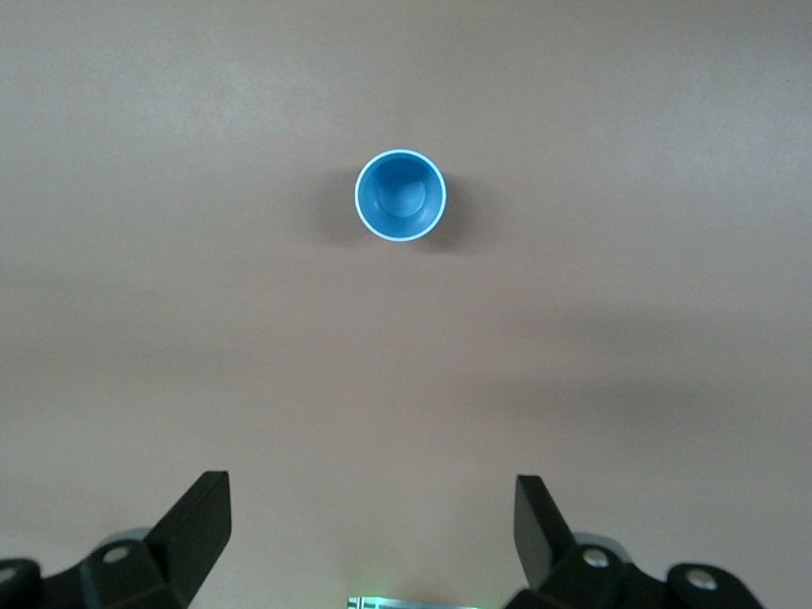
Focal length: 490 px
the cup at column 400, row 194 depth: 53 centimeters.
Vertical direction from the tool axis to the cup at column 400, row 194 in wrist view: Up.
